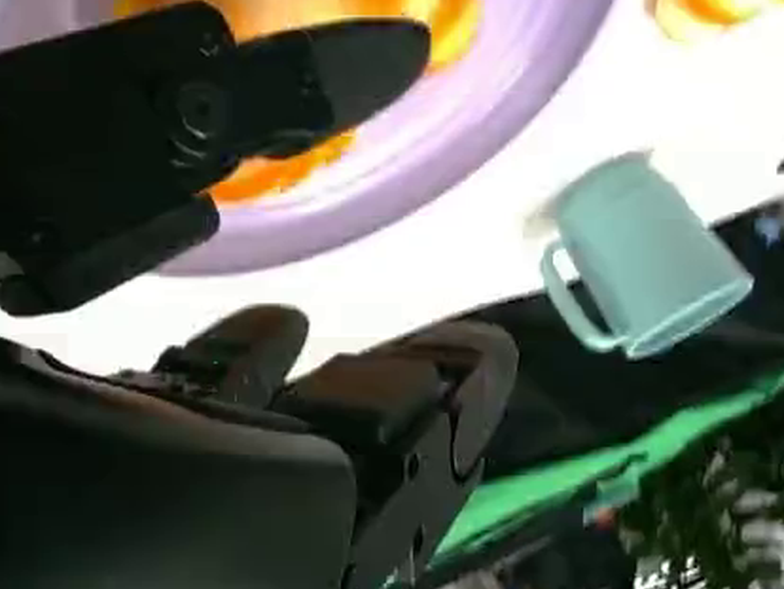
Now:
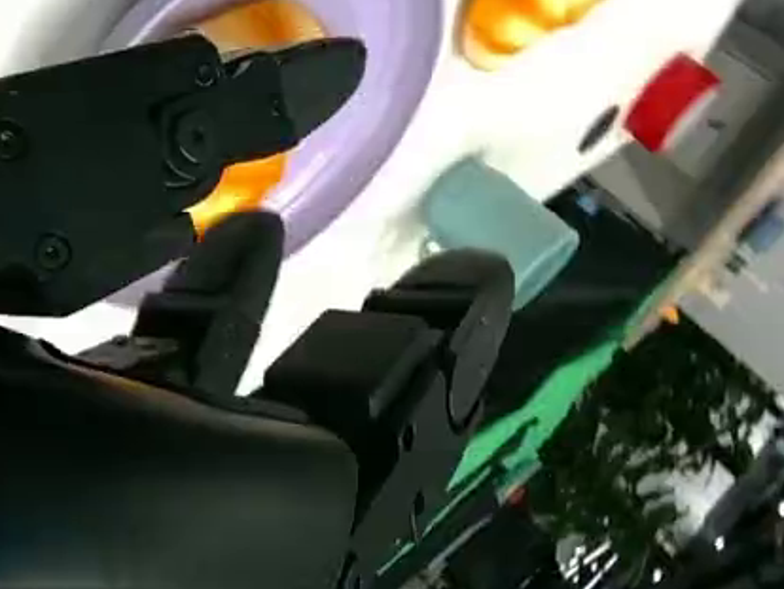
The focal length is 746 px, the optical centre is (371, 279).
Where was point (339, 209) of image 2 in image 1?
[436, 192]
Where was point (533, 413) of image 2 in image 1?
[643, 447]
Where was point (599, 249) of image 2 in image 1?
[769, 289]
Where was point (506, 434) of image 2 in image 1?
[607, 462]
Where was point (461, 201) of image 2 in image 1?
[608, 207]
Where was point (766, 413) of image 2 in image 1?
out of view
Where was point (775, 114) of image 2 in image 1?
out of view
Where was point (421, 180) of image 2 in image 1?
[563, 171]
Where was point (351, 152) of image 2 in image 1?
[466, 121]
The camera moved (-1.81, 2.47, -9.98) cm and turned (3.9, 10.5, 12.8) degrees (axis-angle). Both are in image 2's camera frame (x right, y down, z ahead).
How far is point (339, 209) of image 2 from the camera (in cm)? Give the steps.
Match in image 1: (436, 192)
Lens distortion: small
Corrected for the turn = (436, 192) rotated by (-3.9, -10.5, -12.8) degrees = (285, 246)
Parallax in x = 285 − 339 = -54 px
Pixels from centre = 285 − 371 = -86 px
Depth = (focal length × move right − pixels from centre × move ahead) ÷ parallax = (746 × (-1.81) − (-86) × (-9.98)) ÷ (-54) = (-1350.26 − 858.28) ÷ (-54) = -2208.54 ÷ (-54) = 40.9 cm
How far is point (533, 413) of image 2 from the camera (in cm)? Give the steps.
Match in image 1: (643, 447)
Lens distortion: small
Corrected for the turn = (643, 447) rotated by (-3.9, -10.5, -12.8) degrees = (534, 443)
Parallax in y = 443 − 413 = 30 px
Pixels from centre = 443 − 279 = 164 px
Depth = (focal length × move down − pixels from centre × move ahead) ÷ parallax = (746 × 2.47 − 164 × (-9.98)) ÷ 30 = (1842.62 − (-1636.72)) ÷ 30 = 3479.34 ÷ 30 = 116.0 cm
